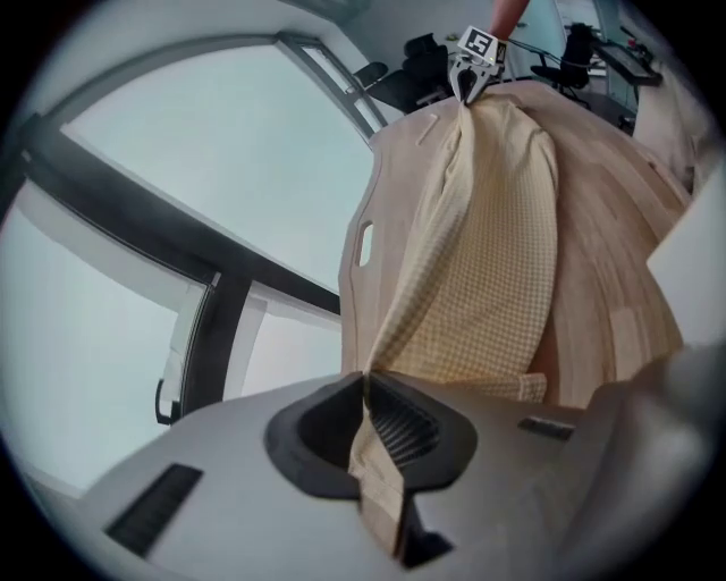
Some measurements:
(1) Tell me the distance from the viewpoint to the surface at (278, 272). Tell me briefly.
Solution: 477 millimetres from the camera.
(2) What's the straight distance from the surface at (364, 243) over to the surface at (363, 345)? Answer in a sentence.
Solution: They're about 212 millimetres apart.
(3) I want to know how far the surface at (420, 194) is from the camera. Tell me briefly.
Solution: Somewhere near 319 millimetres.
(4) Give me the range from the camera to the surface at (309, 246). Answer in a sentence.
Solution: The depth is 708 millimetres.
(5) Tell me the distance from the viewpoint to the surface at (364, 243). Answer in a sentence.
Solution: It's 362 millimetres away.
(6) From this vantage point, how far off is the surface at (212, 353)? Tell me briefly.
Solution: Around 330 millimetres.
